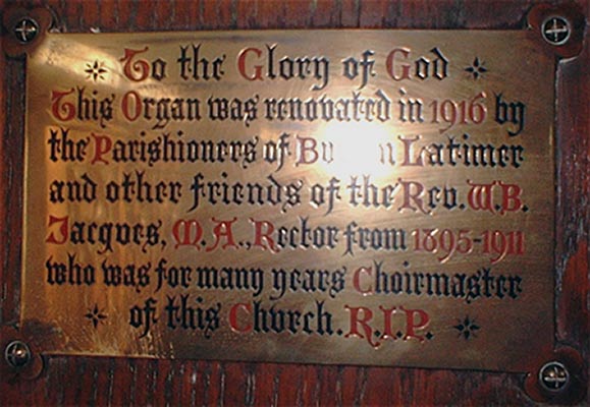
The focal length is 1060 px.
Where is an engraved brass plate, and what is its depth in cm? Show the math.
Location: (290, 197)
Edge pixels: (25, 193), (551, 201)
Size in pixels = sqrt((551 - 25)**2 + (201 - 193)**2) = 526 px
Actual size ~ 24.5 cm
Depth = focal length * actual size / size in pixels = 1060 * 24.5 / 526 = 49.4 cm
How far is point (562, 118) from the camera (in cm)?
48.9
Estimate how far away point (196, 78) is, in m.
0.503
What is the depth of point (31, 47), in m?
0.513
